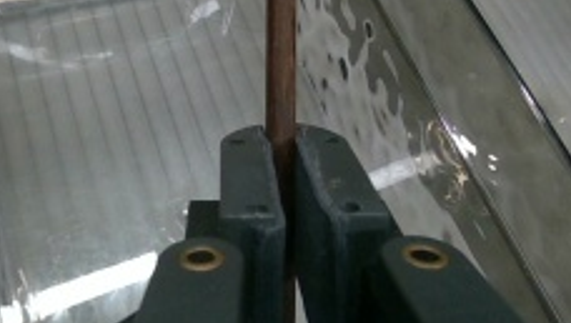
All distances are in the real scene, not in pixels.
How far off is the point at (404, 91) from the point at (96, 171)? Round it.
13 centimetres.

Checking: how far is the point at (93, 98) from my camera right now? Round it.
23 centimetres.

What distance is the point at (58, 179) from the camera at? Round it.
22 centimetres.

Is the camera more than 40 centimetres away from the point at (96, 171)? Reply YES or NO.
NO.

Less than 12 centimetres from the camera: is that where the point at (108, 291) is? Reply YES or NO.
NO.

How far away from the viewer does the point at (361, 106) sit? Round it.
23 centimetres.

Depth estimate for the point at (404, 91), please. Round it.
20 centimetres.

